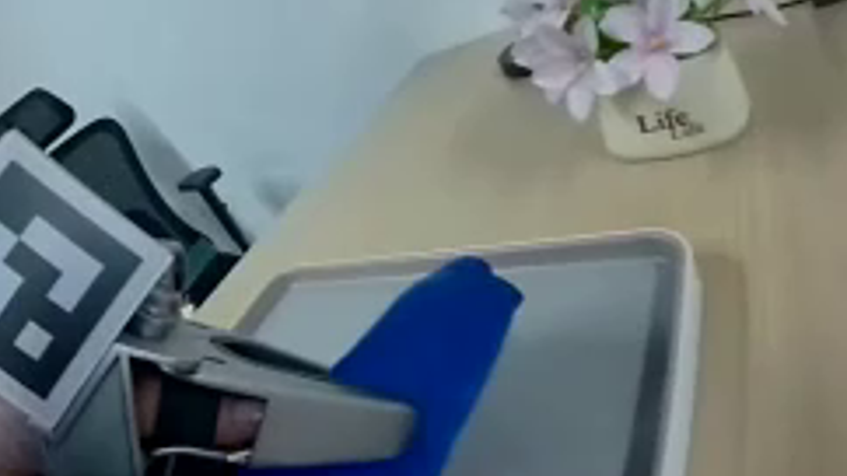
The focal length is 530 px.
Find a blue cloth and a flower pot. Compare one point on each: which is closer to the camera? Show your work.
Blue cloth: at (428, 355), depth ≈ 23.1 cm
Flower pot: at (708, 106), depth ≈ 37.2 cm
Depths: 23.1 < 37.2
Closer: blue cloth
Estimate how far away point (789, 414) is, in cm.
21.1
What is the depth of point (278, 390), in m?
0.181
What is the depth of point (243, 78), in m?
1.305
